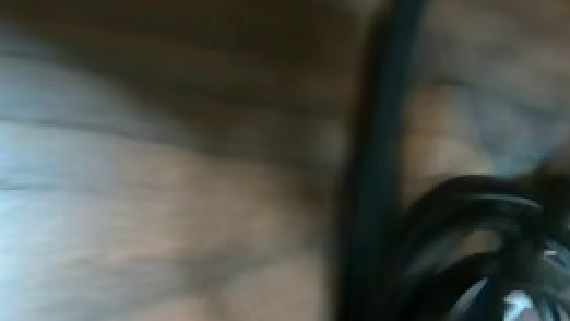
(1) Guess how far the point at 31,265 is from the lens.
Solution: 10.8 cm
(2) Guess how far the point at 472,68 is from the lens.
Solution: 12.9 cm
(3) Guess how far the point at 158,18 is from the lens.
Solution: 9.2 cm
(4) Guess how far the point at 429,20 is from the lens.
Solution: 11.6 cm
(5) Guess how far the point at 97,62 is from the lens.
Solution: 9.2 cm
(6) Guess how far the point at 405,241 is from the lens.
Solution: 15.2 cm
